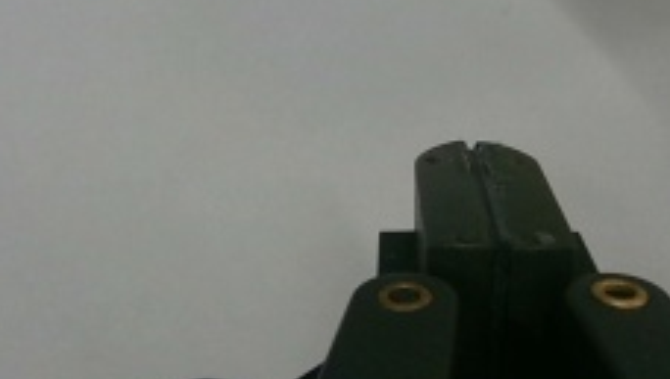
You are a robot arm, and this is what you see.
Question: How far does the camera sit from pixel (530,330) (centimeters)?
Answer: 8.2

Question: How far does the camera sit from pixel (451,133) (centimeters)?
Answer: 17.2

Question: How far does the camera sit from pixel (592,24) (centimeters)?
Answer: 18.2

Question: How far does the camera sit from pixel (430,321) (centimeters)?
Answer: 7.1

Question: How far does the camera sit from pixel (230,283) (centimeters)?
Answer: 16.2

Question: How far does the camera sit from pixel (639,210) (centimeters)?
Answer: 15.6

